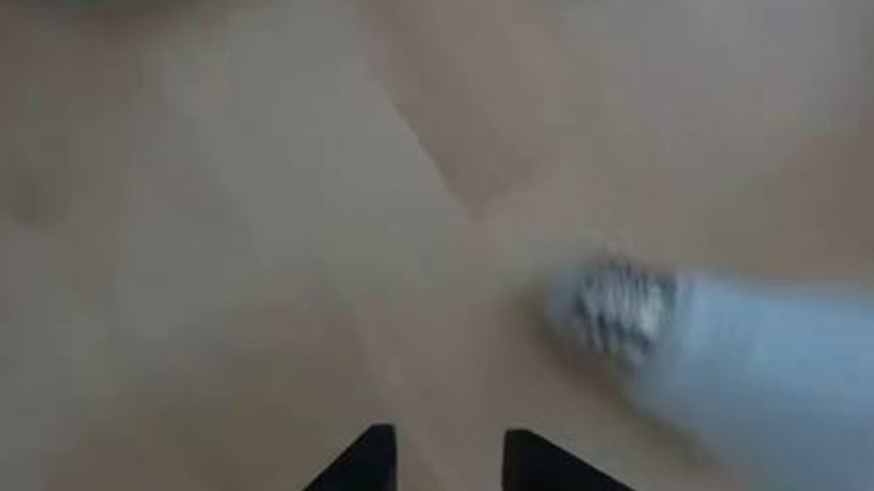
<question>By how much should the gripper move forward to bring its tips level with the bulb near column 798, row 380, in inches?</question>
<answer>1.3 in</answer>
